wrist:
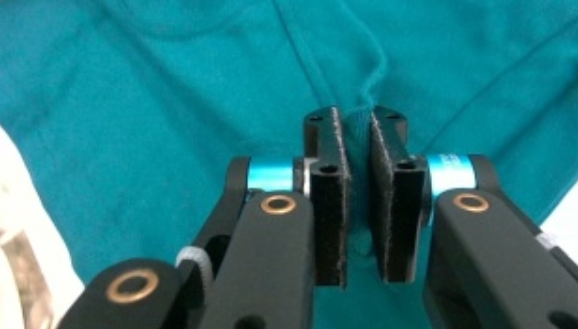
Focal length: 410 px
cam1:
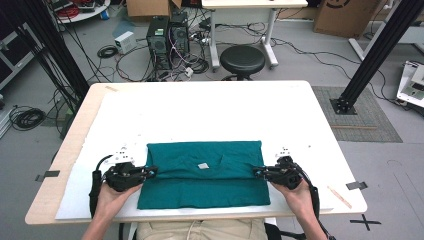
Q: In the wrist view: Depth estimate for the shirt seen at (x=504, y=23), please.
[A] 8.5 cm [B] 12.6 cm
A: B
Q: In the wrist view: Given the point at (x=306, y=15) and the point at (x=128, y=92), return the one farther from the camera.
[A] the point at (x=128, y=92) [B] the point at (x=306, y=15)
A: A
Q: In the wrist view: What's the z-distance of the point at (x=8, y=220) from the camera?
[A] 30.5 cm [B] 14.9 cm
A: A
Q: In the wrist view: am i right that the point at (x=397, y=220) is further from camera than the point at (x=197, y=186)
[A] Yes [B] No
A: B
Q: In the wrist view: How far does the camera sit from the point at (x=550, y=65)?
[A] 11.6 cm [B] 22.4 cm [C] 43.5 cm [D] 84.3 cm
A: A
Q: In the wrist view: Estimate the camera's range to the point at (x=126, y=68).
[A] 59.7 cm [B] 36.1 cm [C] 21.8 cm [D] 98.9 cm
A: C
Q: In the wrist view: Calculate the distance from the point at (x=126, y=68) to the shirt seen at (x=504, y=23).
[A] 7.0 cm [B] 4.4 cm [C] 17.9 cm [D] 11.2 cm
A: C
